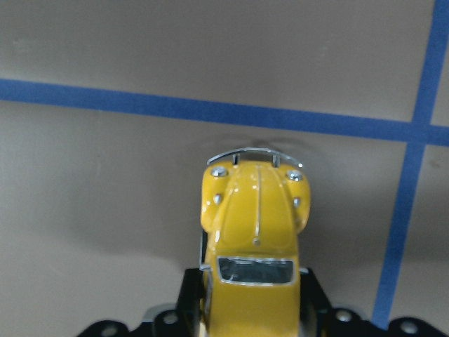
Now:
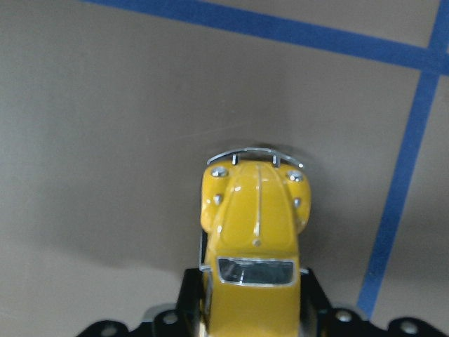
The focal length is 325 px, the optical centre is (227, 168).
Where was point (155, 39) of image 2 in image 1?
[162, 137]
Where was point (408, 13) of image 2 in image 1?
[391, 93]
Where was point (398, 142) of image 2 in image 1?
[391, 207]
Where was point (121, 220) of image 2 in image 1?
[142, 294]
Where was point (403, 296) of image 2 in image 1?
out of view
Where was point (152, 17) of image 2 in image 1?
[158, 119]
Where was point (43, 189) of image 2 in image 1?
[72, 272]
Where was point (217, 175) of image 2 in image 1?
moved
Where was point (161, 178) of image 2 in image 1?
[176, 255]
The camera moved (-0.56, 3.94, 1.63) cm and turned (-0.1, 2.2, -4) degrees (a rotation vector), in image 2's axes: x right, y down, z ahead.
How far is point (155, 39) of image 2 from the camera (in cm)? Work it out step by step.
In image 1: (162, 137)
Lens distortion: small
Corrected for the turn = (162, 137) rotated by (0.1, -2.2, 4) degrees = (151, 131)
Disparity in y = 131 - 39 = 92 px
Pixels from centre = 131 - 168 = -37 px
Depth = (focal length × move down - pixels from centre × move ahead) / disparity = (325 × 3.94 - (-37) × 1.63) / 92 = (1280.5 - (-60.31)) / 92 = 1340.81 / 92 = 14.6 cm
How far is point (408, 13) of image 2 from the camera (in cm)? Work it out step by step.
In image 1: (391, 93)
Lens distortion: small
Corrected for the turn = (391, 93) rotated by (0.1, -2.2, 4) degrees = (380, 105)
Disparity in y = 105 - 13 = 92 px
Pixels from centre = 105 - 168 = -63 px
Depth = (focal length × move down - pixels from centre × move ahead) / disparity = (325 × 3.94 - (-63) × 1.63) / 92 = (1280.5 - (-102.69)) / 92 = 1383.19 / 92 = 15.0 cm
